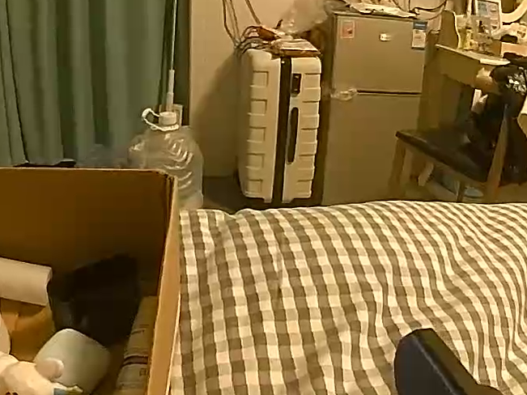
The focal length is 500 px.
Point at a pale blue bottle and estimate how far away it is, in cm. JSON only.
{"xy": [74, 357], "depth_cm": 32.4}
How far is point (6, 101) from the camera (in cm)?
214.1
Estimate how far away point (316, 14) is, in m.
2.104
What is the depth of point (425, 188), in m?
2.220
